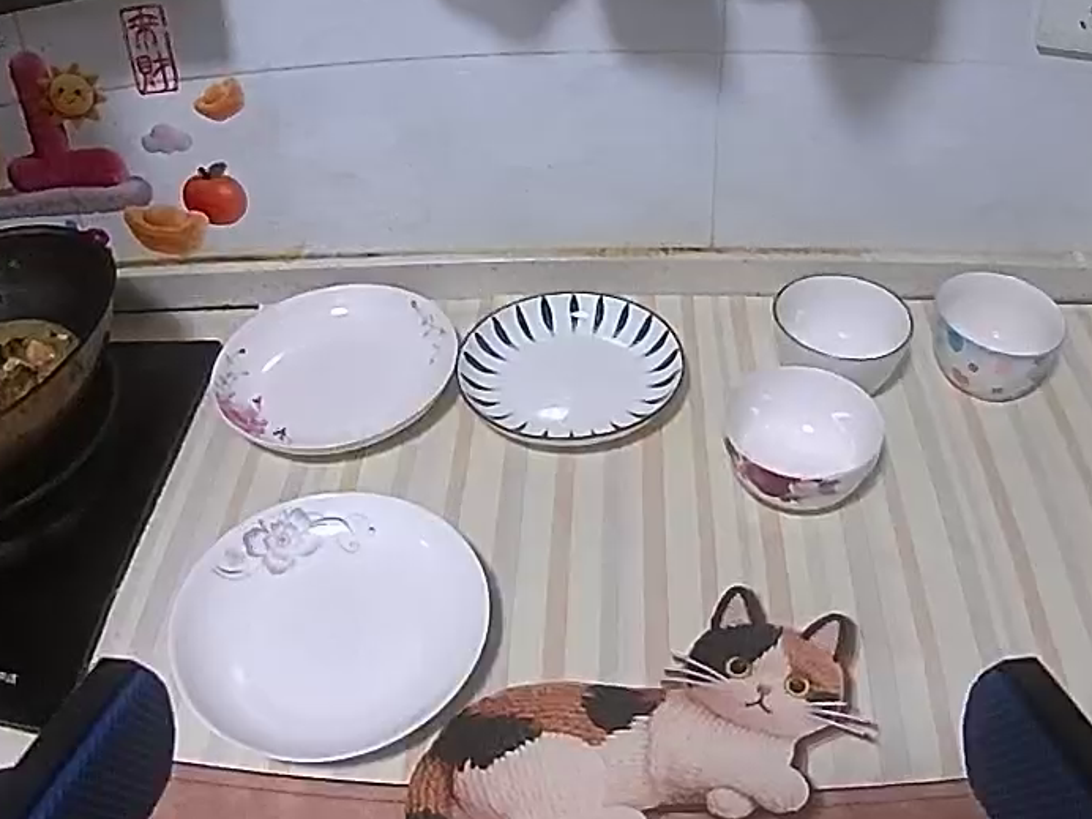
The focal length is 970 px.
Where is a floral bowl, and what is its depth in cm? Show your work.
Pixel: (804, 436)
Edges: (725, 439), (886, 439)
Span in pixels = 886 - 725 = 161 px
Physical span ≈ 11.7 cm
Distance from the camera = focal length × physical span / span in pixels = 970 × 11.7 / 161 = 70.5 cm
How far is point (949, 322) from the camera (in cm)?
73.5
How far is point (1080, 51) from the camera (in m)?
0.70
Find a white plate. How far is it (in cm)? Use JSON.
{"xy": [330, 625], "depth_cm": 61.2}
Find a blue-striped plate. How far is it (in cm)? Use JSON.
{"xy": [570, 365], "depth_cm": 80.3}
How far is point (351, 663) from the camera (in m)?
0.59
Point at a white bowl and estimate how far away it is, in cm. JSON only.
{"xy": [843, 330], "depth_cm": 75.3}
